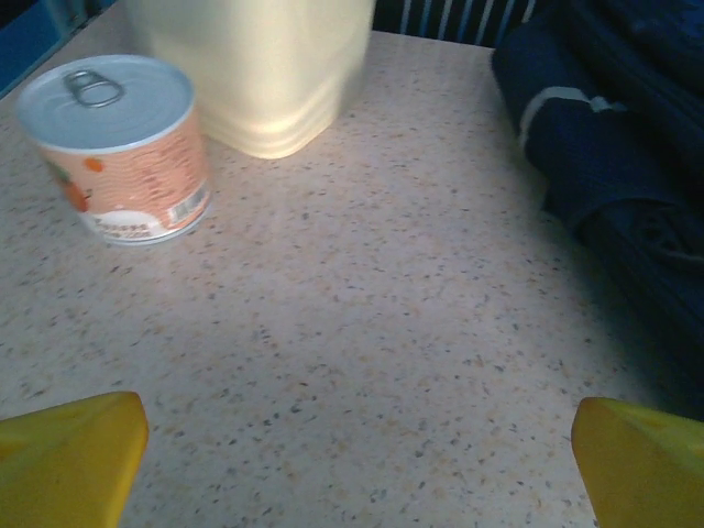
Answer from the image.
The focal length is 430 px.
closer: the spot at pixel (364, 298) or the spot at pixel (534, 95)	the spot at pixel (364, 298)
the spot at pixel (62, 402) distance to camera	17.2 cm
camera-to-spot at pixel (347, 257) distance	23.0 cm
camera range to the spot at pixel (437, 270)	22.9 cm
distance from camera to the spot at pixel (457, 283)	22.5 cm
the spot at pixel (450, 431) camera distance	17.8 cm
